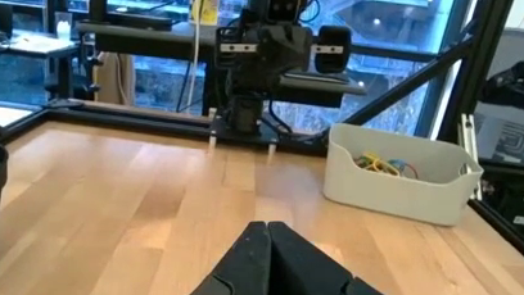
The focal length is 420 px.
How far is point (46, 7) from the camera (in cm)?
281.7
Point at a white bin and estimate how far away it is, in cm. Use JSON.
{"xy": [427, 200], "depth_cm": 53.4}
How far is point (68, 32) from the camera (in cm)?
271.7
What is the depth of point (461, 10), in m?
2.52
